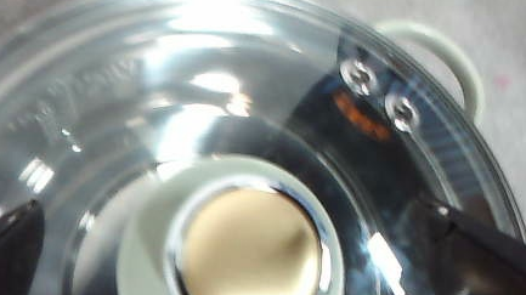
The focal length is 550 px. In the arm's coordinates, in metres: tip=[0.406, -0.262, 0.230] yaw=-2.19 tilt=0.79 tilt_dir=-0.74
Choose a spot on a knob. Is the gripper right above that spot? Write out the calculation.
Knob: pixel (239, 267)
Where the gripper would land: (220, 233)
Offset right in the image ≈ 0.005 m
Offset up in the image ≈ -0.009 m
Image right, in the arm's axes = (cos(yaw), sin(yaw)) = (cos(-2.19), sin(-2.19)) = (-0.580, -0.814)
Image up, in the arm's axes = (-sin(yaw), cos(yaw)) = (0.814, -0.580)
Move = offset right × image right + offset up × image up = 0.005 × (-0.580, -0.814) + (-0.009) × (0.814, -0.580) = (-0.010, 0.001) m
Goal = tip + move = (0.406, -0.262) + (-0.010, 0.001) = (0.396, -0.261) m
Distance to move = √((-0.010)² + 0.001²) = 0.010 m
Lined up (within 0.02 m)? 0.010 < 0.02, so yes
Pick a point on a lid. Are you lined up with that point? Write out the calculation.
Lid: pixel (77, 128)
Where the gripper would land: (220, 233)
Offset right in the image ≈ -0.057 m
Offset up in the image ≈ 0.064 m
Image right, in the arm's axes = (cos(yaw), sin(yaw)) = (cos(-2.19), sin(-2.19)) = (-0.580, -0.814)
Image up, in the arm's axes = (-sin(yaw), cos(yaw)) = (0.814, -0.580)
Move = offset right × image right + offset up × image up = -0.057 × (-0.580, -0.814) + 0.064 × (0.814, -0.580) = (0.085, 0.009) m
Goal = tip + move = (0.406, -0.262) + (0.085, 0.009) = (0.491, -0.253) m
Distance to move = √(0.085² + 0.009²) = 0.085 m
Lined up (within 0.02 m)? 0.085 ≥ 0.02, so no
